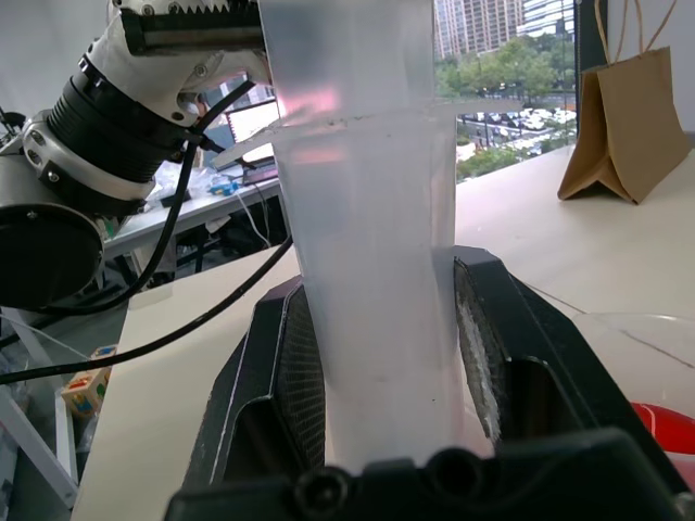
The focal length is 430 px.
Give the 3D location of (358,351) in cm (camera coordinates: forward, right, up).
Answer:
(8.9, 0.4, -1.9)

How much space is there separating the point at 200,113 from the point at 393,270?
182mm

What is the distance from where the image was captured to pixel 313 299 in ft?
0.288

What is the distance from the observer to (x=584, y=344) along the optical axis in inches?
2.53

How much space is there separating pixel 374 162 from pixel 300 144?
0.045 feet

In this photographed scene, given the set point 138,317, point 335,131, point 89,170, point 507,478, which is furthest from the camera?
point 138,317

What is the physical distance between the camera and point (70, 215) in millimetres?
228

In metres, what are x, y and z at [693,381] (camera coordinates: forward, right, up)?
(0.272, 0.226, -0.078)

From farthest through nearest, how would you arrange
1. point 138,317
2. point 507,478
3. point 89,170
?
point 138,317, point 89,170, point 507,478

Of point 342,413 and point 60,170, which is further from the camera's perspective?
point 60,170

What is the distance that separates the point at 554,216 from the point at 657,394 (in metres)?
0.344

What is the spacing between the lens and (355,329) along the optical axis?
87 mm

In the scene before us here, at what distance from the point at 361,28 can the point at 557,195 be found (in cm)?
58.5

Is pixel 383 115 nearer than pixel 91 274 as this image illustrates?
Yes

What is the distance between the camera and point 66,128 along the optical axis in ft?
0.684

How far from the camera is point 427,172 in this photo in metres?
0.079

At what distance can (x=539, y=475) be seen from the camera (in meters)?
0.053

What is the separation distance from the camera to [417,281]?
0.277ft

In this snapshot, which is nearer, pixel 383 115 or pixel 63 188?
pixel 383 115

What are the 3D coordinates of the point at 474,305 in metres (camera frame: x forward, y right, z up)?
(0.075, 0.023, -0.008)

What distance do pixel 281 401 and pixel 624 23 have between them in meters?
0.885

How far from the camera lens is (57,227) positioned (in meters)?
0.225

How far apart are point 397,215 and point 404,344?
2.7 centimetres
